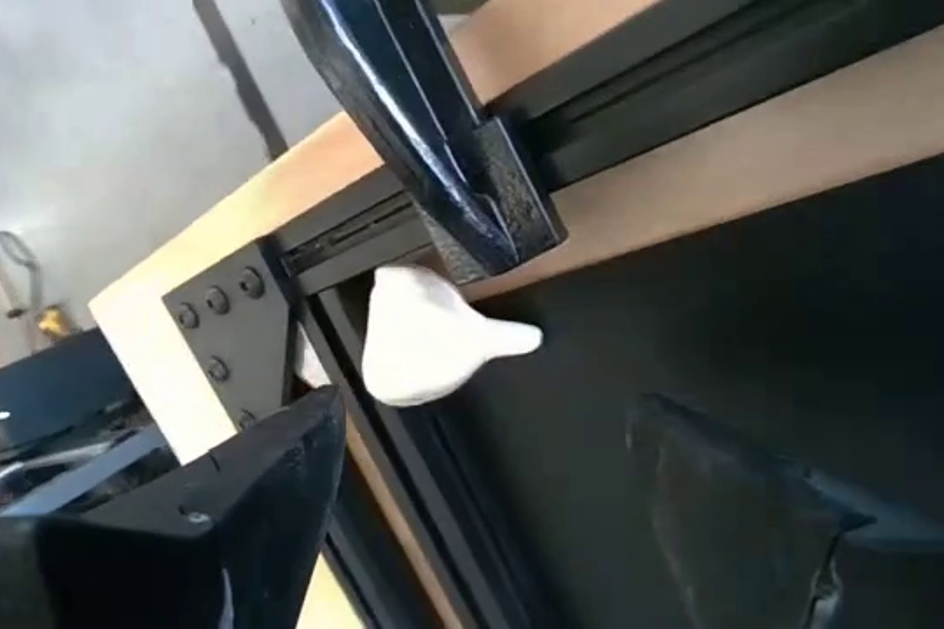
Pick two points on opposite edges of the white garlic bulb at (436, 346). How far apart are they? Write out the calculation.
Real span ≈ 3.0 cm
Endpoints: (405, 405), (463, 298)
Span in the image = sqrt((463 - 405)^2 + (405 - 298)^2) = 122 px
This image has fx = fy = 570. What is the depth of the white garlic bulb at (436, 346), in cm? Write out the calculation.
Depth = focal length * real span / span in the image = 570 * 3.0 / 122 = 14.0 cm
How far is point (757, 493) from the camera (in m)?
0.07
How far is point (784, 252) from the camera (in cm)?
10.7
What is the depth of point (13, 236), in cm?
245.1
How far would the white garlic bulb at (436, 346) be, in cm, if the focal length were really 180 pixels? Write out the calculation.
Depth = focal length * real span / span in the image = 180 * 3.0 / 122 = 4.4 cm
